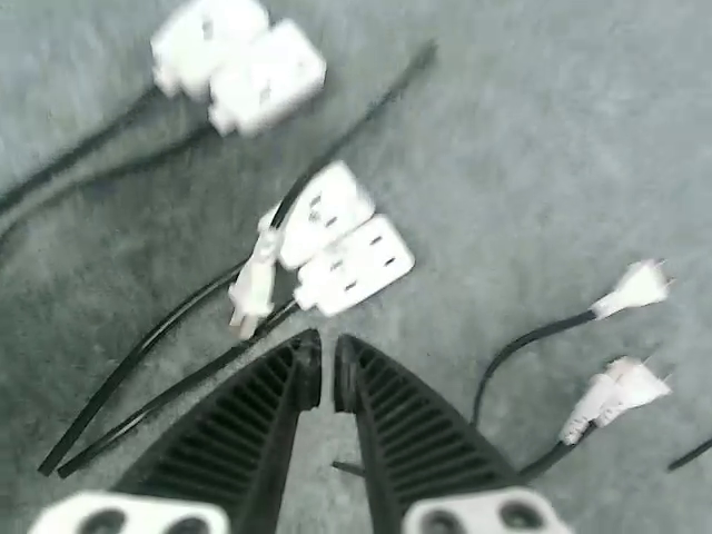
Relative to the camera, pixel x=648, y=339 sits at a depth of 275 mm.
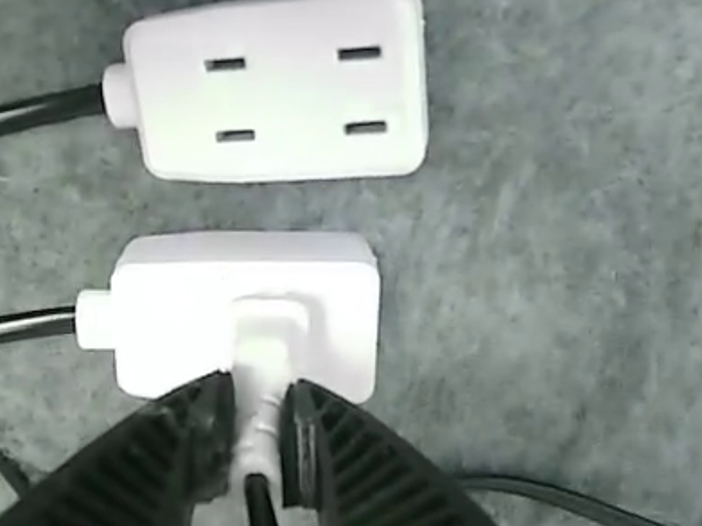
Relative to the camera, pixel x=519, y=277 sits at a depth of 167 mm.
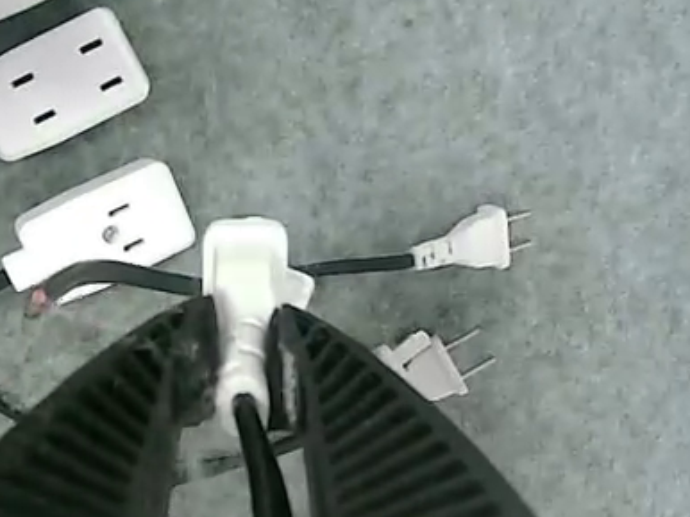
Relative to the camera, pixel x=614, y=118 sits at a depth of 325 mm.
